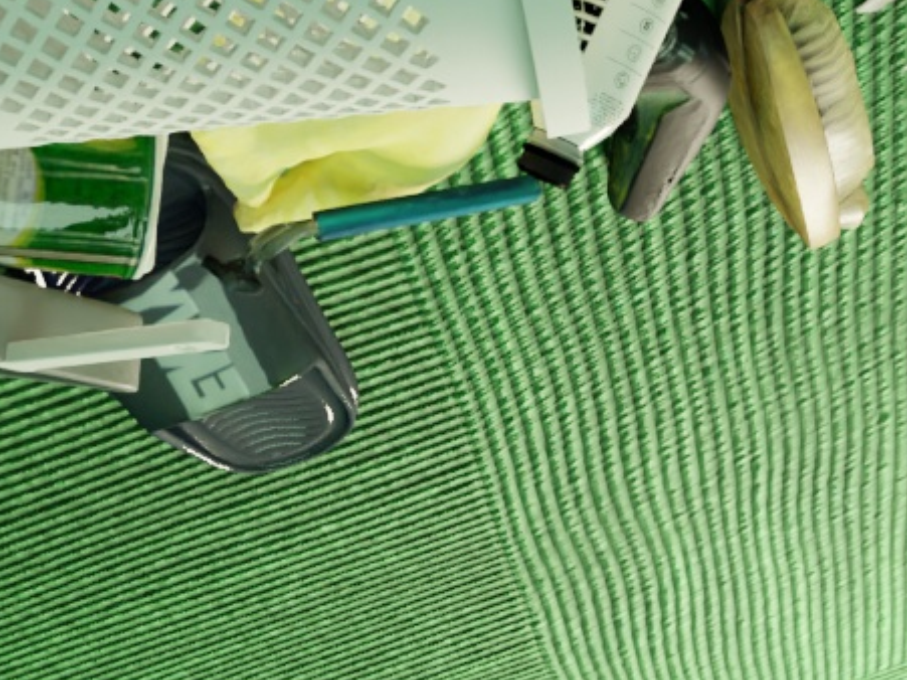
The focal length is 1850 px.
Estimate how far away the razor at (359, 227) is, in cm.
74.7
